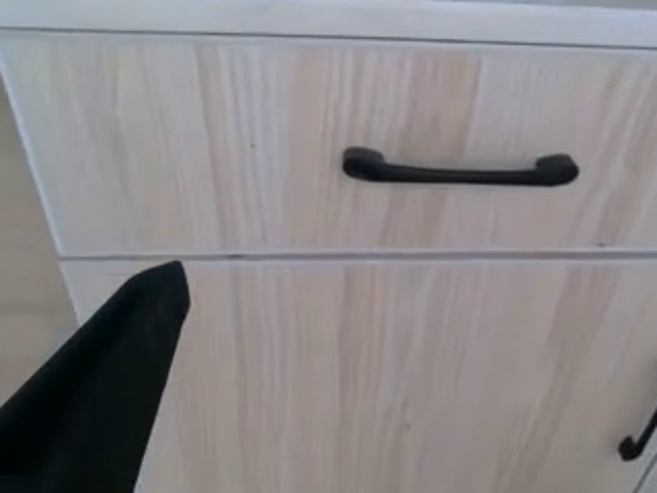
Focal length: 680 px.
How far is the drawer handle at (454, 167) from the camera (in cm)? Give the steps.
True size ~ 13.3 cm
Endpoints: (341, 163), (577, 172)
Size in the image = sqrt((577 - 341)**2 + (172 - 163)**2) = 236 px
Distance from the camera = focal length * true size / size in the image = 680 * 13.3 / 236 = 38.3 cm
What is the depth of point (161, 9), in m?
0.32
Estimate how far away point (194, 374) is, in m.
0.48
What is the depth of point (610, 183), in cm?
40.7
